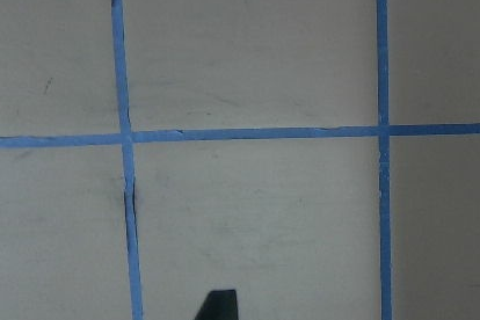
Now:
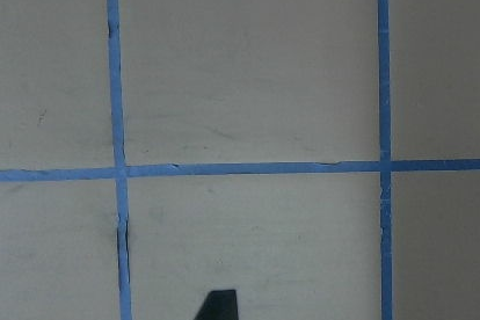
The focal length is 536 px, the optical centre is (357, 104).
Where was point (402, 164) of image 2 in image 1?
[400, 128]
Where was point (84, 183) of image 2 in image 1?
[91, 149]
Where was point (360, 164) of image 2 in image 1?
[359, 128]
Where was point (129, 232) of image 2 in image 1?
[136, 196]
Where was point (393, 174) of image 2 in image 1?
[391, 138]
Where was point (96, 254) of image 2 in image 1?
[105, 217]
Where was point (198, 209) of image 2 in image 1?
[203, 173]
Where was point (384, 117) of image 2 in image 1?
[382, 83]
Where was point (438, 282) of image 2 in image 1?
[435, 242]
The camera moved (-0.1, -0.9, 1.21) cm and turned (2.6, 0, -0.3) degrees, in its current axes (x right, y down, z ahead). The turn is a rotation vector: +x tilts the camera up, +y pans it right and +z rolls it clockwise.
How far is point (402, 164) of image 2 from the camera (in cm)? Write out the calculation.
Match in image 1: (400, 128)
Lens distortion: small
Without the rotation = (400, 128) rotated by (-2.6, 0, 0.3) degrees = (400, 153)
Shift in y = 153 - 164 = -11 px
Pixels from centre = 153 - 104 = 49 px
Depth = (focal length × move down - pixels from centre × move ahead) / shift = (536 × (-0.9) - 49 × 1.21) / (-11) = (-482.4 - 59.29) / (-11) = -541.69 / (-11) = 49.2 cm
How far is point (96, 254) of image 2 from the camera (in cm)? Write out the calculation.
Match in image 1: (105, 217)
Lens distortion: small
Without the rotation = (105, 217) rotated by (-2.6, 0, 0.3) degrees = (102, 241)
Shift in y = 241 - 254 = -13 px
Pixels from centre = 241 - 104 = 137 px
Depth = (focal length × move down - pixels from centre × move ahead) / shift = (536 × (-0.9) - 137 × 1.21) / (-13) = (-482.4 - 165.77) / (-13) = -648.17 / (-13) = 49.9 cm
